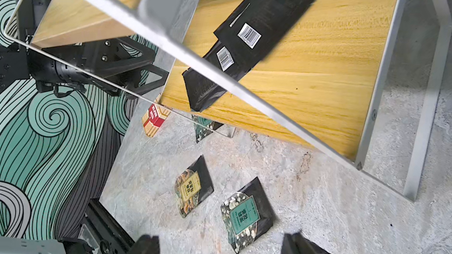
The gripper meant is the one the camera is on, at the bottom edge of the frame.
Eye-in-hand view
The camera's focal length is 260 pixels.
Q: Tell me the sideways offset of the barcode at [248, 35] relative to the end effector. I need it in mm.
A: Right 35mm.
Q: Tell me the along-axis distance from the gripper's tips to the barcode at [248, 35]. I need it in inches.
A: 8.8in.
